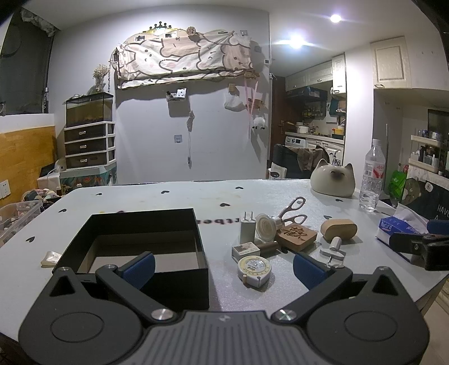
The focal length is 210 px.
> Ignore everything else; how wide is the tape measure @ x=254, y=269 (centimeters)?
5.1 cm
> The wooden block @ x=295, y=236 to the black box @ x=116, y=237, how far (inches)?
13.6 in
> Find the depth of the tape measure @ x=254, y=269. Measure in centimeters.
30.1 cm
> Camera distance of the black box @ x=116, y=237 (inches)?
14.2 in
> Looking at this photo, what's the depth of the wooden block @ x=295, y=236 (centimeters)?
38.7 cm
